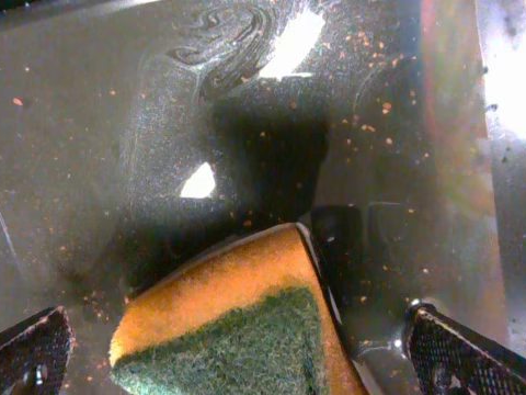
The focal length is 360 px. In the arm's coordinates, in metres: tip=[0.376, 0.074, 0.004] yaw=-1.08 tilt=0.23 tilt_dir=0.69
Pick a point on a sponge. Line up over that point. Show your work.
Sponge: pixel (226, 333)
Going straight down, the gripper lands at: (238, 326)
Offset right in the picture ~ -0.002 m
Offset up in the picture ~ 0.008 m
Picture right, in the arm's axes = (cos(yaw), sin(yaw)) = (cos(-1.08), sin(-1.08)) = (0.471, -0.882)
Picture up, in the arm's axes = (-sin(yaw), cos(yaw)) = (0.882, 0.471)
Move = offset right * picture right + offset up * picture up = -0.002 * (0.471, -0.882) + 0.008 * (0.882, 0.471) = (0.006, 0.006) m
Goal = tip + move = (0.376, 0.074) + (0.006, 0.006) = (0.382, 0.080) m
Length of the move = sqrt(0.006**2 + 0.006**2) = 0.008 m
Lined up already (within 0.02 m)? 0.008 < 0.02, so yes
